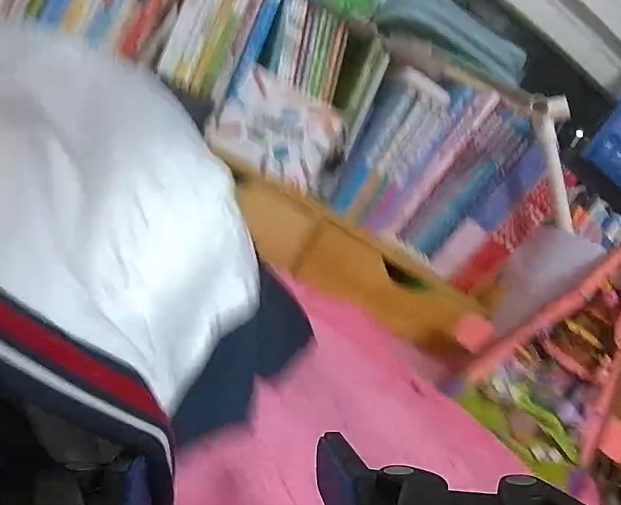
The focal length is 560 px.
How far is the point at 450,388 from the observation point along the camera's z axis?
0.522m

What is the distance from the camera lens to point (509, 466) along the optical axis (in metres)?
0.449

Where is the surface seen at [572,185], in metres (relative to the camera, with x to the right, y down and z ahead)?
(0.322, -0.088, 0.638)

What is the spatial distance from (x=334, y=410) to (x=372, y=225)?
0.307 metres

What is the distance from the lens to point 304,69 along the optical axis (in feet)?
2.061

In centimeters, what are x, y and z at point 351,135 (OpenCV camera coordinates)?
(4.7, -13.2, 62.7)

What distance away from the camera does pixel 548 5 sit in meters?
0.748

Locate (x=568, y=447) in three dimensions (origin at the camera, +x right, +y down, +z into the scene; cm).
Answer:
(25.0, 17.5, 47.4)

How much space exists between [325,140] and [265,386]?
0.318 m

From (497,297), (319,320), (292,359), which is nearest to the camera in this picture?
(292,359)

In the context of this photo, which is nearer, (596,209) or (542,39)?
(596,209)

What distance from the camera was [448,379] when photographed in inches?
21.25

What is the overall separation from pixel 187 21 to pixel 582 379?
1.816 feet

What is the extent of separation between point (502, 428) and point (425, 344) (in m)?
0.169

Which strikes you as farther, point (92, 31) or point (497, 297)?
point (497, 297)

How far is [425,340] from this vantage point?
64.9cm

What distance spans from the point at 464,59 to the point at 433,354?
0.363 m

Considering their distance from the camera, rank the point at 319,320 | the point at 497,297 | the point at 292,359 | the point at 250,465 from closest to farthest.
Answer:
the point at 250,465, the point at 292,359, the point at 319,320, the point at 497,297

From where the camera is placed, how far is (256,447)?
0.913ft

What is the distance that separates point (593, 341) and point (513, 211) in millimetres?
231

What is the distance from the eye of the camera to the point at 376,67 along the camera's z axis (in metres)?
0.628

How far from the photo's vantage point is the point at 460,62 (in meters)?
0.626

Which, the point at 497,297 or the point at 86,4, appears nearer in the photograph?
the point at 86,4
